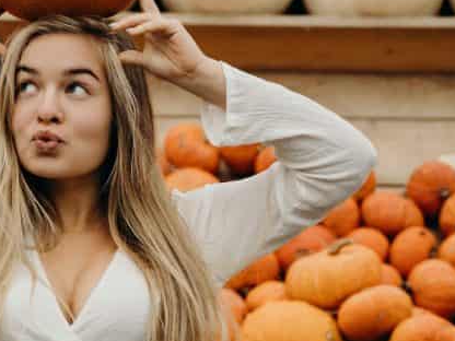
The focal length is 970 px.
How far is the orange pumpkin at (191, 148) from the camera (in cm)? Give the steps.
Edges: (163, 150), (218, 150)
Actual span ≈ 18.2 cm
Span in the image = 218 − 163 = 55 px
Distance from the camera = focal length × actual span ÷ span in the image = 970 × 18.2 ÷ 55 = 321.0 cm
